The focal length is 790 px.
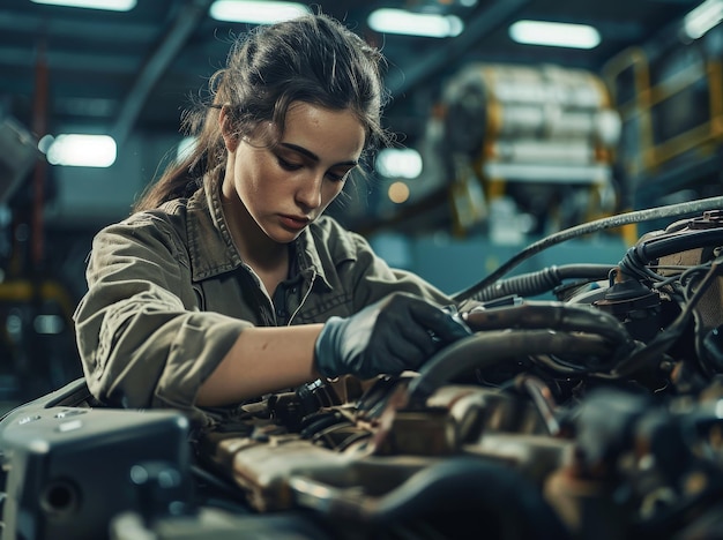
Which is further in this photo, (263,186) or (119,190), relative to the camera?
(119,190)

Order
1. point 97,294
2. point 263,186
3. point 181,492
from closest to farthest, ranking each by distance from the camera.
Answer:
point 181,492
point 97,294
point 263,186

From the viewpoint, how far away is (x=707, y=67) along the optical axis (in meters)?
5.32

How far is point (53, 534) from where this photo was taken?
729 mm

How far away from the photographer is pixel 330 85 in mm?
1417

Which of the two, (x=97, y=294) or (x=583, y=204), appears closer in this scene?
(x=97, y=294)

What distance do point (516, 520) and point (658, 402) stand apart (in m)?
0.43

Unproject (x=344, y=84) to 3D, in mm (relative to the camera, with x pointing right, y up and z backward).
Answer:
(-31, 338, -1440)

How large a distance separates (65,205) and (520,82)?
258 inches

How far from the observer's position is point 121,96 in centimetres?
888

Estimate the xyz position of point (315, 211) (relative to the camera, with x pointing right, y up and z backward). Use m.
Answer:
(-0.08, 0.11, -1.43)

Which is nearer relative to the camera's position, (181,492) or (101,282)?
(181,492)

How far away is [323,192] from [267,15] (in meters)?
5.58

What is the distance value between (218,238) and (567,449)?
933mm

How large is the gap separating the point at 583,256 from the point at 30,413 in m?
3.00

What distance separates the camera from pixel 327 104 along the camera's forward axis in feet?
4.60

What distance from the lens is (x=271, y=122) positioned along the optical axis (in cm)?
141

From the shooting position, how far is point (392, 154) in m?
10.4

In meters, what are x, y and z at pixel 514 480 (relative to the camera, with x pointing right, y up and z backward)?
(0.10, -0.14, -0.51)

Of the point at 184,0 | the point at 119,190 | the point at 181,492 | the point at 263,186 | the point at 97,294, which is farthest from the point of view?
the point at 119,190

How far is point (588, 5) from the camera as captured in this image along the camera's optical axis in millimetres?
7438

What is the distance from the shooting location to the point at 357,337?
2.88ft

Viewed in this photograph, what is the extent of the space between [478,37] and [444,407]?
705cm
